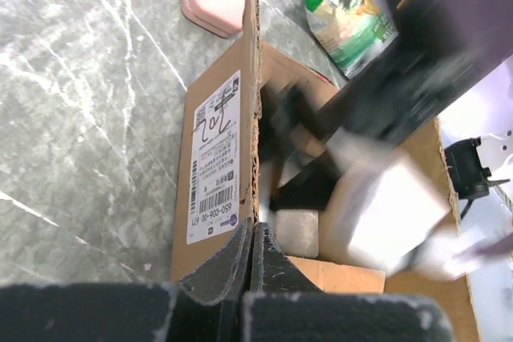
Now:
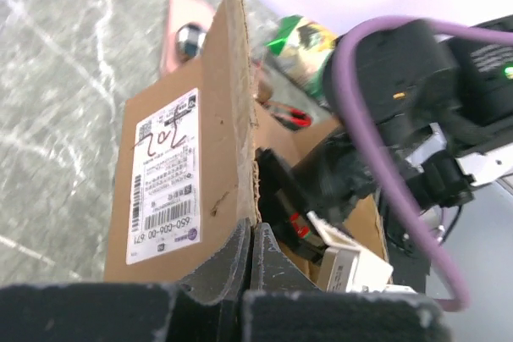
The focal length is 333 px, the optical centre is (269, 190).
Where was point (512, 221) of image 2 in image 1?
[494, 217]
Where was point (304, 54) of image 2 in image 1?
[341, 15]
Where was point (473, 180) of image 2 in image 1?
[489, 174]
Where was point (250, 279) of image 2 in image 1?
on the gripper
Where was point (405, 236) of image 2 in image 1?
hidden
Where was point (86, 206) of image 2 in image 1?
[96, 157]
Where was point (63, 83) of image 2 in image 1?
out of view
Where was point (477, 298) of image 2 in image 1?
hidden
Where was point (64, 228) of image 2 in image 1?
[70, 182]
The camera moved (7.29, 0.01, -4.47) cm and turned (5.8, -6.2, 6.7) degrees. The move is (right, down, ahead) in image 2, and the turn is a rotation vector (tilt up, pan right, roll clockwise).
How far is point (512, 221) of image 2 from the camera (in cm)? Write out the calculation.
In image 1: (494, 217)
Lens distortion: small
With the camera's turn undone = (494, 217) rotated by (-5.8, 6.2, -6.7) degrees = (557, 224)
Parallax in x = 557 - 512 = 45 px
Pixels from centre = 557 - 269 = 288 px
Depth = (focal length · move right - pixels from centre · move ahead) / parallax = (333 · 7.29 - 288 · (-4.47)) / 45 = (2427.57 - (-1287.36)) / 45 = 3714.93 / 45 = 82.6 cm
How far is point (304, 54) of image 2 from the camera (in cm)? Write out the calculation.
In image 1: (341, 15)
Lens distortion: small
With the camera's turn undone = (341, 15) rotated by (-5.8, 6.2, -6.7) degrees = (356, 43)
Parallax in x = 356 - 304 = 52 px
Pixels from centre = 356 - 269 = 87 px
Depth = (focal length · move right - pixels from centre · move ahead) / parallax = (333 · 7.29 - 87 · (-4.47)) / 52 = (2427.57 - (-388.89)) / 52 = 2816.46 / 52 = 54.2 cm
